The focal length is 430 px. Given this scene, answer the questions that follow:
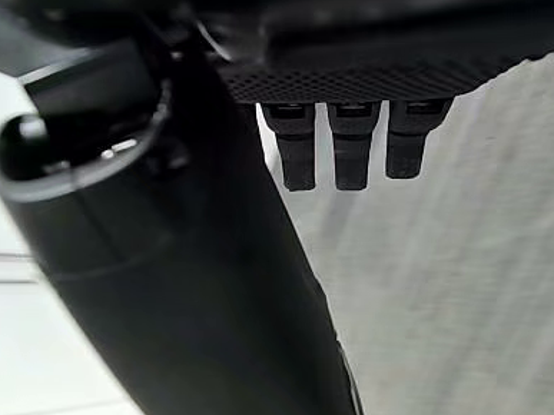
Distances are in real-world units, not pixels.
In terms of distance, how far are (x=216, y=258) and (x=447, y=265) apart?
698 millimetres

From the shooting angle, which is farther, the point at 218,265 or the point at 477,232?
the point at 477,232

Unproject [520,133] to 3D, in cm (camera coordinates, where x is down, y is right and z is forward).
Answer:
(-11.0, 36.0, 61.2)

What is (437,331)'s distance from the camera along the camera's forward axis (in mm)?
684

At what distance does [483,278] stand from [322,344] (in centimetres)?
64.9

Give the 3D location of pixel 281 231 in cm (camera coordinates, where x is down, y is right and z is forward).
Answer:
(0.3, 0.1, 6.2)

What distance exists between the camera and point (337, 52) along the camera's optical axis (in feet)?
0.187

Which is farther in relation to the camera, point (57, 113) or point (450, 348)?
point (450, 348)

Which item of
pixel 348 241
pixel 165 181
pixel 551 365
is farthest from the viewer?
pixel 348 241

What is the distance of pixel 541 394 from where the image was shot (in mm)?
546

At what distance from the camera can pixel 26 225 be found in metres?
0.050

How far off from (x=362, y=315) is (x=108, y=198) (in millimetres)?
820

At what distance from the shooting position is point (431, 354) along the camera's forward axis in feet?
2.260

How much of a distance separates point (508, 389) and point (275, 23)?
68.5 cm

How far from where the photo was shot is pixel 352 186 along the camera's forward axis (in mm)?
192

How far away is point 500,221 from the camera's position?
620 mm

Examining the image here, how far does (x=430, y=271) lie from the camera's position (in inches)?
27.86

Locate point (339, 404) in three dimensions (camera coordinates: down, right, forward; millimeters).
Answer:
(33, 10, 69)

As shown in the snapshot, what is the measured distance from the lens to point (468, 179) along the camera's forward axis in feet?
2.203

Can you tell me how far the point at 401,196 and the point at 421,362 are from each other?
293 mm

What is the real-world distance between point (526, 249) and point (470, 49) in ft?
2.061

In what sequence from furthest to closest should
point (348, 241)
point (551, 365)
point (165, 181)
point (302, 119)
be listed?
point (348, 241) > point (551, 365) > point (302, 119) > point (165, 181)

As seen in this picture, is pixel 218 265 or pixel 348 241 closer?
pixel 218 265
